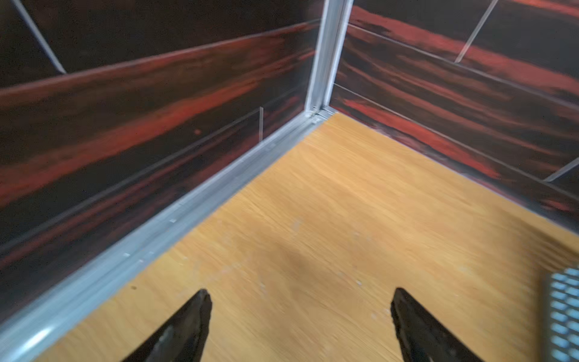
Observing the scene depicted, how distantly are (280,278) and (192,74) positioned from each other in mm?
248

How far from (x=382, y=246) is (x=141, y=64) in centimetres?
33.9

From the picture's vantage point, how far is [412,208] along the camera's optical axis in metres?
0.330

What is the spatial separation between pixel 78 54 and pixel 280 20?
0.830 feet

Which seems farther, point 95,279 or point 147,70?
point 95,279

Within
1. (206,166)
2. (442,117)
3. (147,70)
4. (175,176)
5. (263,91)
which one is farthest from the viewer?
(442,117)

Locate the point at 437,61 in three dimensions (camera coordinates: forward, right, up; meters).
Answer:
(0.358, 0.256, 0.198)

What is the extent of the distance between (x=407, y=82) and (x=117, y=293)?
1.760 feet

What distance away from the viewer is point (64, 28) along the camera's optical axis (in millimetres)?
147

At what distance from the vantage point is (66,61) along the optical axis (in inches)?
6.09

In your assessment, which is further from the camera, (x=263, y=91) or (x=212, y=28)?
(x=263, y=91)

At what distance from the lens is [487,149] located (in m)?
0.378

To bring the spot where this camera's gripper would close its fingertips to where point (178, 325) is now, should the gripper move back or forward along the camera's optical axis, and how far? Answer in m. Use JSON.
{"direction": "back", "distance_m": 0.025}

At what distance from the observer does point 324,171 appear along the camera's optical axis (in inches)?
14.08

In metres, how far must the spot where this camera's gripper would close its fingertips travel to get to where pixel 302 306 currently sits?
0.150

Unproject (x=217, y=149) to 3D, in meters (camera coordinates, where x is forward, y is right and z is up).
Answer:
(0.329, -0.122, 0.048)

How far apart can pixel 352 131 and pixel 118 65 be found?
394mm

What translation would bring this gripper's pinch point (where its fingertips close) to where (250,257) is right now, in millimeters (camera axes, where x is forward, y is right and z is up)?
(154, -52, -38)

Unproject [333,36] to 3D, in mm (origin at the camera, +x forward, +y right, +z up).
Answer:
(416, 84, 277)

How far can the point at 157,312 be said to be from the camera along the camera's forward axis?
0.670 ft

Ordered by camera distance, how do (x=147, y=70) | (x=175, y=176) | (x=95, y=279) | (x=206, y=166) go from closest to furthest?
(x=147, y=70) → (x=95, y=279) → (x=175, y=176) → (x=206, y=166)

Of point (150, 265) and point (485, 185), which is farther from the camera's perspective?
point (485, 185)

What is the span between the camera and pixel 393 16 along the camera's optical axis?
359 millimetres

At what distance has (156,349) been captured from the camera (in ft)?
0.199

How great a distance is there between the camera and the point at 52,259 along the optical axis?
0.210m

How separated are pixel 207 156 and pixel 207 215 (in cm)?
8.8

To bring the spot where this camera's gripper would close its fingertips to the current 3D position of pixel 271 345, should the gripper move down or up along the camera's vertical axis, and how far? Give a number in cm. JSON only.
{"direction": "down", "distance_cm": 10.1}
